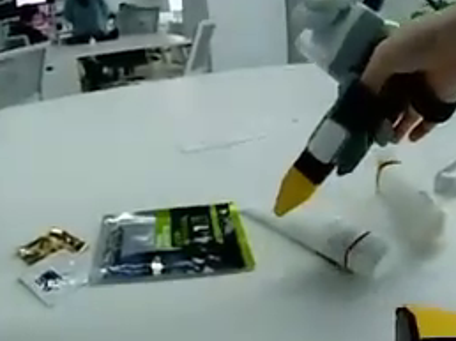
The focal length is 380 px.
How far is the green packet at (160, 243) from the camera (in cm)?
40.3
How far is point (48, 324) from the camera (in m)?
0.284
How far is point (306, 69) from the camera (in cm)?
117.1
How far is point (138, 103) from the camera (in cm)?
94.5
